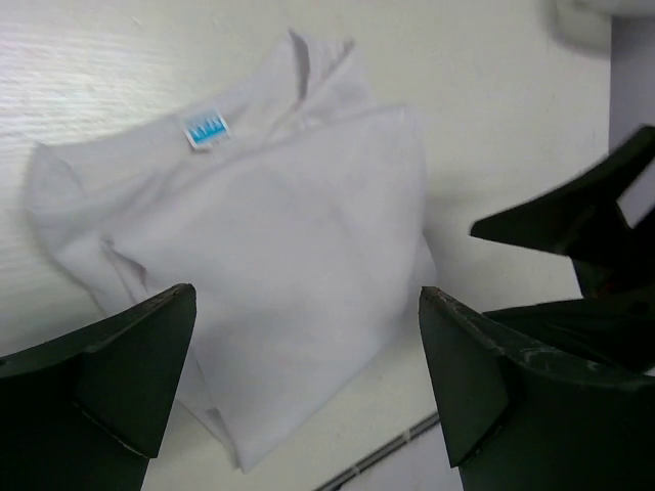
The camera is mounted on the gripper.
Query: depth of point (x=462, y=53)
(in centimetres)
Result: 38.0 centimetres
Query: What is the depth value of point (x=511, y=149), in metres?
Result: 0.449 metres
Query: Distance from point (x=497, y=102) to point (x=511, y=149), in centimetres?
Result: 5.7 centimetres
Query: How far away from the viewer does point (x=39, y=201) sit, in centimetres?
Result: 19.8 centimetres
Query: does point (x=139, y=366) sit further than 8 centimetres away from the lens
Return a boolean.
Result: True
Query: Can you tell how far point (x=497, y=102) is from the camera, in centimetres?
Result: 42.4 centimetres
